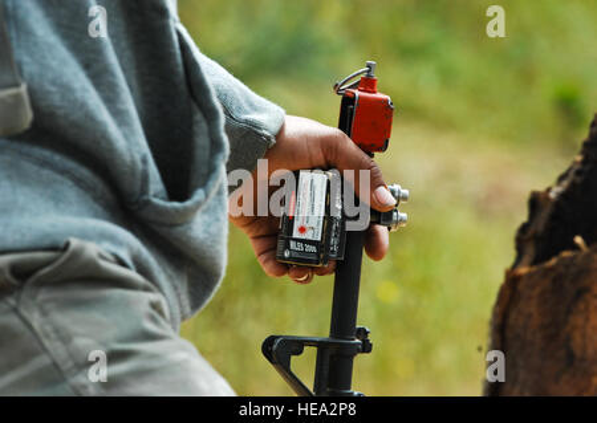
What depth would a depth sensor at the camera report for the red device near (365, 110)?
about 96.5 centimetres
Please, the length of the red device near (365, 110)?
about 6.3 centimetres
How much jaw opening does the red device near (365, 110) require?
about 4.2 centimetres
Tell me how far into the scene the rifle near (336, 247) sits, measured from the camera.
about 95.1 centimetres
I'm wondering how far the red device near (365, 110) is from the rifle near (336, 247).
about 10.9 centimetres
